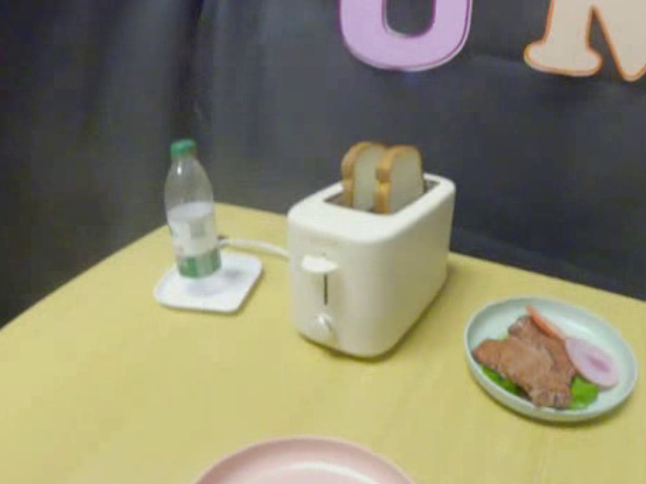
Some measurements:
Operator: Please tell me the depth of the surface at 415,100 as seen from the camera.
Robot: 29.8 inches
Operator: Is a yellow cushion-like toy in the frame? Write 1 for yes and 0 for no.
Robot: 0
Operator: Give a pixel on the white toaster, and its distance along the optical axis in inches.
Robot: 367,270, 17.2 inches
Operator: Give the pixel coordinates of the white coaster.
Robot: 210,286
